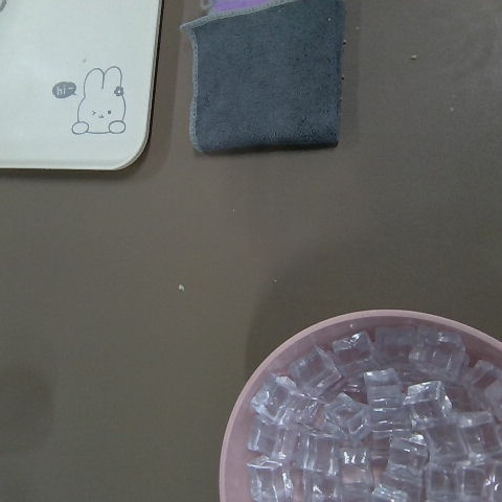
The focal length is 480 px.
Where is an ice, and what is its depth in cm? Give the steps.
Position in the image: (268, 475)
Edge pixels: (250, 478), (290, 478)
Span in the image = 290 − 250 = 40 px
Actual span ≈ 2.5 cm
Depth = focal length × actual span ÷ span in the image = 480 × 2.5 ÷ 40 = 30.0 cm
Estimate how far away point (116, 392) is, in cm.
42.4
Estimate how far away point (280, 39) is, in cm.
38.7
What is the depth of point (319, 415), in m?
0.313
